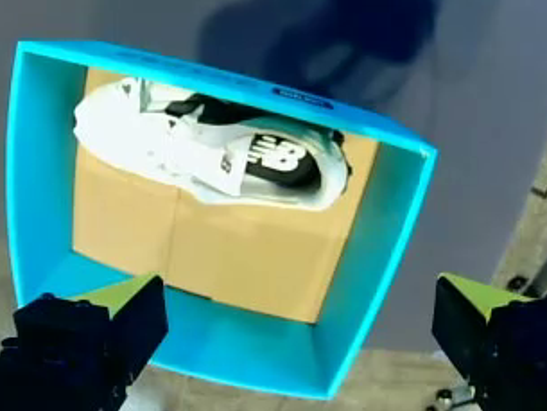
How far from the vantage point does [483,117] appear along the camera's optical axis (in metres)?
0.40

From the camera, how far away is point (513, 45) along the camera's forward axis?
1.200ft

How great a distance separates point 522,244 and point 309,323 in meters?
1.30

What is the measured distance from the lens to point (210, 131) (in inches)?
12.72

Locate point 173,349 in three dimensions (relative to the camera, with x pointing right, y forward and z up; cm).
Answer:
(-11.4, 40.2, -16.6)

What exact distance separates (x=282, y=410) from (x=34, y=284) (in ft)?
5.47

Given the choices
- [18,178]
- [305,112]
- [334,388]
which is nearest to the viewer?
[305,112]

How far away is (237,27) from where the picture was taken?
0.38m

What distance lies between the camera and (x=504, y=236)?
18.25 inches

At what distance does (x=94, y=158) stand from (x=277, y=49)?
0.26 meters

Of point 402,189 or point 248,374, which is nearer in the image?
point 402,189

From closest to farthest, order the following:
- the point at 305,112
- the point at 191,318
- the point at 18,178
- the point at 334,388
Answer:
the point at 305,112 → the point at 18,178 → the point at 334,388 → the point at 191,318

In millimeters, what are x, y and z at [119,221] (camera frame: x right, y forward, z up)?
(-199, 465, -27)

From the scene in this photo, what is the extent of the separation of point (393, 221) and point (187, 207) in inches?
9.60

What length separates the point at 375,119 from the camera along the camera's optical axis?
34.1 centimetres

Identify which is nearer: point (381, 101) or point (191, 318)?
point (381, 101)

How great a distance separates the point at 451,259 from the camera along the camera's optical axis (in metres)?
0.48

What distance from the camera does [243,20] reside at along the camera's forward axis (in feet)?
1.22

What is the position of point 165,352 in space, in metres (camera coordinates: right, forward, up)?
(-0.121, 0.395, -0.169)

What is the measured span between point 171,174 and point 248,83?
11.2 cm

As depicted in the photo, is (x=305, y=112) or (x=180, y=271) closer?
(x=305, y=112)

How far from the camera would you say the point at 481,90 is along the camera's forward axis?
15.35 inches

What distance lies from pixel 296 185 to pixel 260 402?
167.1 cm
